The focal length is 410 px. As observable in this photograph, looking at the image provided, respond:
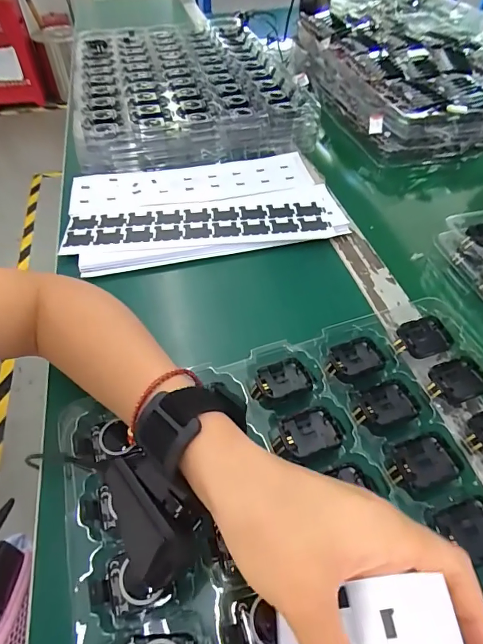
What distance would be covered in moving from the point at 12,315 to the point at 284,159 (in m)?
0.44

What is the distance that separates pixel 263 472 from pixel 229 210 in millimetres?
373

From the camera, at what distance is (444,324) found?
1.172 ft

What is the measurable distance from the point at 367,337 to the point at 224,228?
21.4 cm

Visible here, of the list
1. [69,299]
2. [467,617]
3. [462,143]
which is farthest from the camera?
[462,143]

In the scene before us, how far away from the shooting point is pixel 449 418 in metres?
0.31

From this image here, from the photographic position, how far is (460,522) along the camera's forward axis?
0.836 ft

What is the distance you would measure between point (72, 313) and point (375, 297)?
28.5cm

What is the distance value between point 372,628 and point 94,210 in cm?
47.4

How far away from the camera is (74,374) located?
282mm

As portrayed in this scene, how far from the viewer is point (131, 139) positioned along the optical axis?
53.5cm

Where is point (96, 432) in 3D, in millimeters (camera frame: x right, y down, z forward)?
(-106, 81, 298)

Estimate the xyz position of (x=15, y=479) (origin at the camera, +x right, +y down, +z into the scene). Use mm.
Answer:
(-628, 438, 1135)

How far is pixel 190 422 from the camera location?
0.19 m

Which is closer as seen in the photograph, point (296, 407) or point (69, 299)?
point (69, 299)

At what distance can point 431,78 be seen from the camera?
631mm

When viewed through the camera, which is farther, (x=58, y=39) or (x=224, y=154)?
(x=58, y=39)

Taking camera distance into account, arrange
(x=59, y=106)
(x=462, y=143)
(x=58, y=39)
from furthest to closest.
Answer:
(x=59, y=106) > (x=58, y=39) > (x=462, y=143)

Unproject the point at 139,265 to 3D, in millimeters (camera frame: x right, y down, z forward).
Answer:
(-108, -60, 431)

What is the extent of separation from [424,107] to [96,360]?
0.57 metres

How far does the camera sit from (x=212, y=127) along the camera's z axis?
1.839 ft

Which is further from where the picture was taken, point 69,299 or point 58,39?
point 58,39

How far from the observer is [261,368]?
12.81 inches
